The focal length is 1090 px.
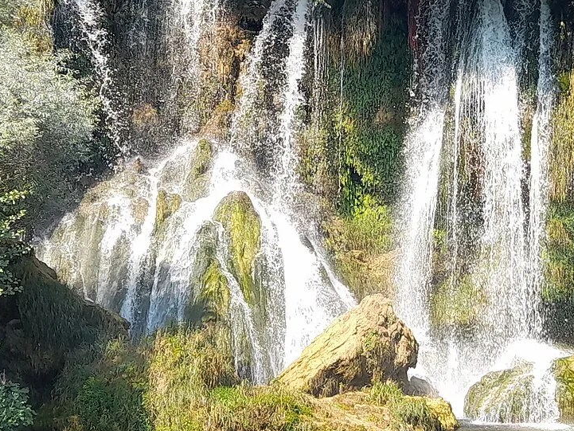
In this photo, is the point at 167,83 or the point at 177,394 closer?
the point at 177,394

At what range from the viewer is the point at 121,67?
2919cm

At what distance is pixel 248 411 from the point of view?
20.5 meters

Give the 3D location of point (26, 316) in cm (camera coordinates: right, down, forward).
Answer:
(-491, 190, 2245)

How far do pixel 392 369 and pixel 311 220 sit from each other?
19.9 ft

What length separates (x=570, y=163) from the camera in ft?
85.7

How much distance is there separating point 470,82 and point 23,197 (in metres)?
12.9

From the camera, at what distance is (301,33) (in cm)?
2896

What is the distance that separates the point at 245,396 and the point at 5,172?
608 cm

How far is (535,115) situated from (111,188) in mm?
10417

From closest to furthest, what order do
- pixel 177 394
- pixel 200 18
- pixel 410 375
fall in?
pixel 177 394 < pixel 410 375 < pixel 200 18

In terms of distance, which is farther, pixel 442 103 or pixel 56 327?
pixel 442 103

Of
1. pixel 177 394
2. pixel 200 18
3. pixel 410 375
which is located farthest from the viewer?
pixel 200 18

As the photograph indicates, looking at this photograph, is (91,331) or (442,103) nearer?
(91,331)

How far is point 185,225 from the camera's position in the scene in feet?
82.6

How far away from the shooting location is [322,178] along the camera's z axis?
28326 millimetres

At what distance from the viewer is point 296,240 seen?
84.5ft

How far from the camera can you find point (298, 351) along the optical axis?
24.4 meters

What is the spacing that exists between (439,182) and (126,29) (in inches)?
364

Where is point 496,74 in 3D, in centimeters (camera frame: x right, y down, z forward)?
(539, -364, 2777)

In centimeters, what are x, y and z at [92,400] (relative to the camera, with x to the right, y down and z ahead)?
(-349, 337, 2141)

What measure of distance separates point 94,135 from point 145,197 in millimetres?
3215

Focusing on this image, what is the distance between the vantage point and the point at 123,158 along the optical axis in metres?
28.1
